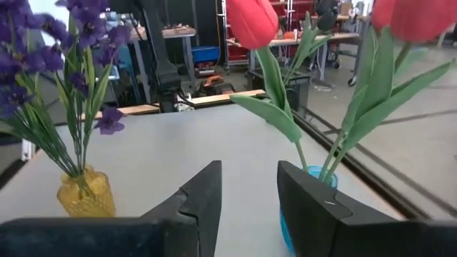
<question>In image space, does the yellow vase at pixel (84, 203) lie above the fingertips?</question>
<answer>No.</answer>
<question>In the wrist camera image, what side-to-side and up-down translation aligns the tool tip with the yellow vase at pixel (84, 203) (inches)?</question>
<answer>Move the gripper 9.1 inches left and 6.7 inches down.</answer>
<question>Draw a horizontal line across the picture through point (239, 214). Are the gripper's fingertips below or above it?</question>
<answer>The gripper's fingertips appear above point (239, 214) in the picture.</answer>
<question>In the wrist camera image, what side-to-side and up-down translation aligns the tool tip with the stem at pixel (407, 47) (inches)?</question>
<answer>Move the gripper 4.2 inches right and 2.1 inches up.</answer>
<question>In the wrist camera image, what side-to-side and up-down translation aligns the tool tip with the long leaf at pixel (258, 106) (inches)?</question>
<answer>Move the gripper 0.5 inches right and 0.3 inches up.</answer>
